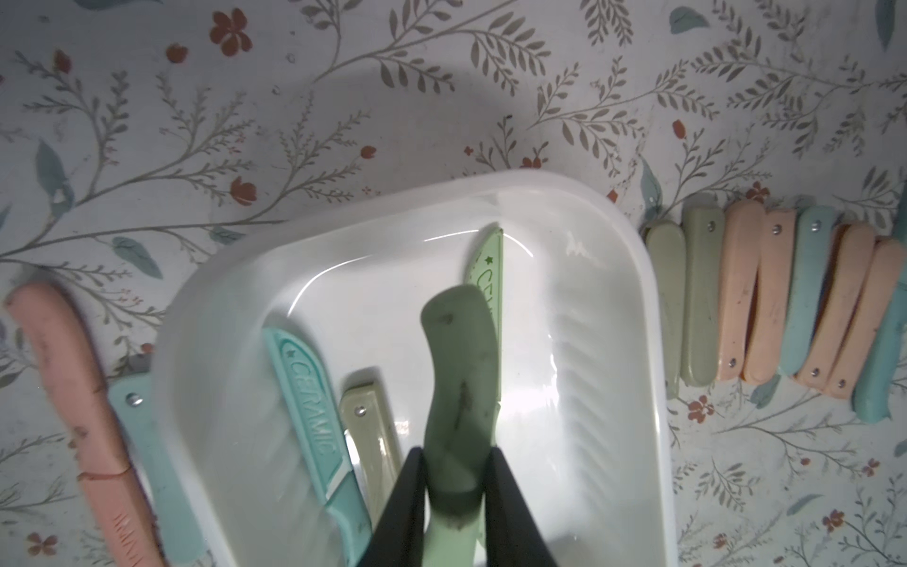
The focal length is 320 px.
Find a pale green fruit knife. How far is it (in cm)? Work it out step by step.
Location: (458, 323)
Endpoints: (426, 426), (493, 425)
Size in the image = sqrt((493 - 426)^2 + (426 - 425)^2) = 67 px
Real size: about 1.9 cm
Distance from the camera = focal length * real size / size in the image = 320 * 1.9 / 67 = 9.1 cm
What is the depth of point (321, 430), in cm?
15.3
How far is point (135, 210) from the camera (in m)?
0.138
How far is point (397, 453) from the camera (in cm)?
17.0
